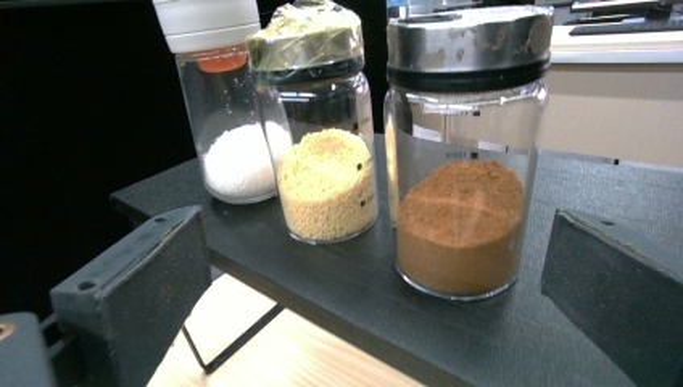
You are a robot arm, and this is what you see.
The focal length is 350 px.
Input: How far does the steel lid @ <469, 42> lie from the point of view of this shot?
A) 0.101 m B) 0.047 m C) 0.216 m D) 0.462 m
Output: A)
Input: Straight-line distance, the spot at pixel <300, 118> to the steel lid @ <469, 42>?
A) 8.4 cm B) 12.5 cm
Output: A)
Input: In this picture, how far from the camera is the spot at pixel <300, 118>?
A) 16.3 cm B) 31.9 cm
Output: A)
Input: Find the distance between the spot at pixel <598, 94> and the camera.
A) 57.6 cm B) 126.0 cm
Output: B)
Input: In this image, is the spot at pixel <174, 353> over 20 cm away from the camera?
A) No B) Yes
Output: B)
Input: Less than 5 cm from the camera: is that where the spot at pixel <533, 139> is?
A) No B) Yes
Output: A)
